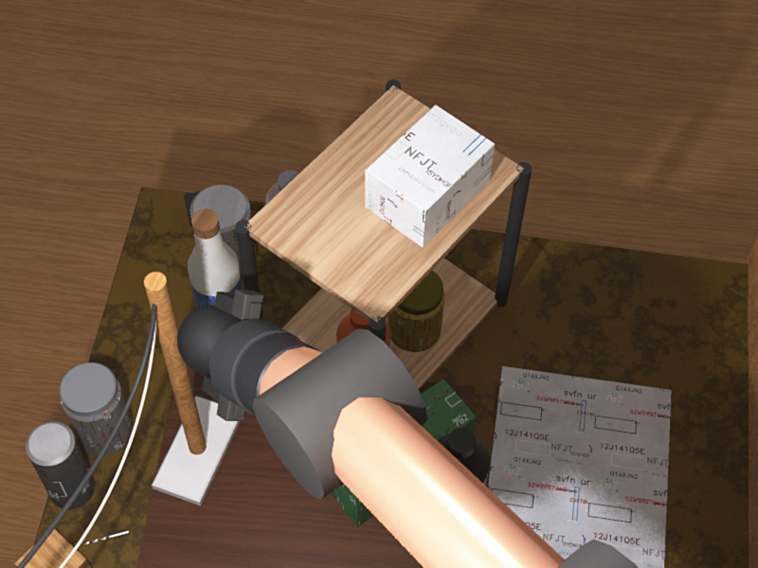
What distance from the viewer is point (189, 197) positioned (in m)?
1.714

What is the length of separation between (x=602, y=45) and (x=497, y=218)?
517 mm

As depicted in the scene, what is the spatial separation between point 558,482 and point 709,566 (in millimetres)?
195

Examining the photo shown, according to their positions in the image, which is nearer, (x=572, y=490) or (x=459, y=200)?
(x=459, y=200)

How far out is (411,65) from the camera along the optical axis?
2.774m

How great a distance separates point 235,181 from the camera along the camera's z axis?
260.8cm

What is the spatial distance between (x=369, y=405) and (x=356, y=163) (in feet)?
1.630

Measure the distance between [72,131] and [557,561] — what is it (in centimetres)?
202.1

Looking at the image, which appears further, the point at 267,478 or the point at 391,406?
the point at 267,478

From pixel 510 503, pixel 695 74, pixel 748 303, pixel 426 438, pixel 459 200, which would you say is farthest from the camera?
pixel 695 74

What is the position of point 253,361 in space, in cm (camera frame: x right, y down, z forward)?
(-10.6, 6.5, 109.2)

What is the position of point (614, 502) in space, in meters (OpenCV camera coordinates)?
(0.277, 0.257, 1.529)

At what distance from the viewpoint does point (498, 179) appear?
142.0cm

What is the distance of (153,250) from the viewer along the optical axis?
5.599 ft

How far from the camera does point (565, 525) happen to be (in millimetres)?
1513

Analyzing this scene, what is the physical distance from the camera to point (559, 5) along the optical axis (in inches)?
113.03

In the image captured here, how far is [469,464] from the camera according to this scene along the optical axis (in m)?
1.398
